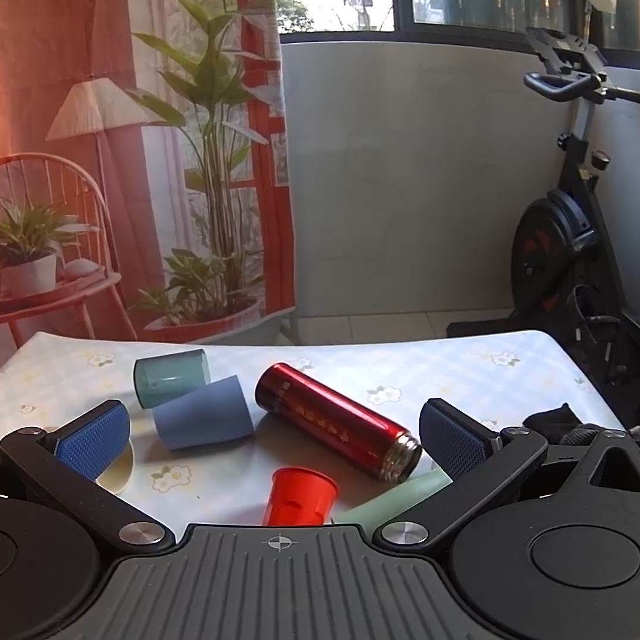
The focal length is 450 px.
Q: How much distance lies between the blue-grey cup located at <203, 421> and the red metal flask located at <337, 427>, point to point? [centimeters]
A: 14.3 centimeters.
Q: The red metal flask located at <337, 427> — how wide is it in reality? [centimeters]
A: 5.6 centimeters.
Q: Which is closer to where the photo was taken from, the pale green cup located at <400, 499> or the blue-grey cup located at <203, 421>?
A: The pale green cup.
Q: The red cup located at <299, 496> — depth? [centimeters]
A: 36.6 centimeters.
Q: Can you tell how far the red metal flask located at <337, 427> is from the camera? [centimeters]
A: 44.7 centimeters.
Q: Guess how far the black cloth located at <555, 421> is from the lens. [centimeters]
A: 45.6 centimeters.
